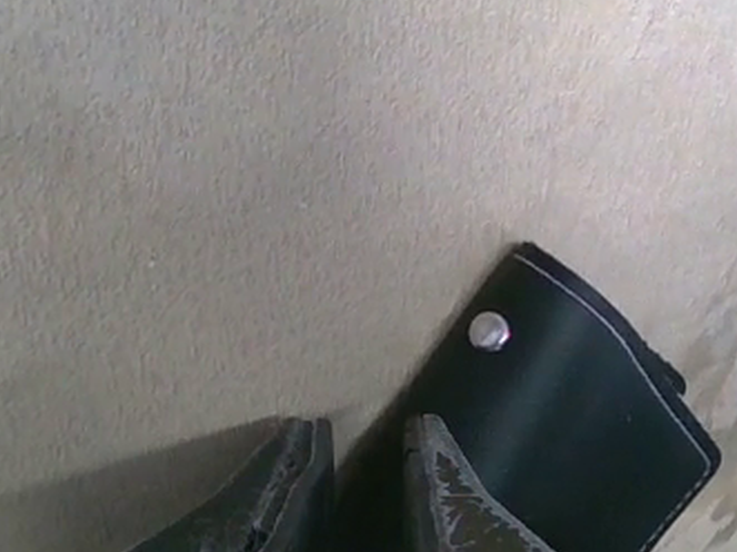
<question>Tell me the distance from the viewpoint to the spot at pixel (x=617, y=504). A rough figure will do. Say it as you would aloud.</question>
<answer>Eighteen centimetres</answer>
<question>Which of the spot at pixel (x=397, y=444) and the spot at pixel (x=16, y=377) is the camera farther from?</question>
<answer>The spot at pixel (x=397, y=444)</answer>
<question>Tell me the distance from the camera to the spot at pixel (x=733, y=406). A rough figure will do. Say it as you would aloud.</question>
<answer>Twenty-three centimetres</answer>
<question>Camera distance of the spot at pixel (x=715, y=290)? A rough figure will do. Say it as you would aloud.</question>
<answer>Twenty-one centimetres</answer>
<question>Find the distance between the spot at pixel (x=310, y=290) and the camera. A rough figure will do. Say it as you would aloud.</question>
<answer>Fourteen centimetres</answer>
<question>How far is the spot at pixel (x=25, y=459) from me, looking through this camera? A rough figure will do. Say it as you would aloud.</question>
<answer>Thirteen centimetres</answer>
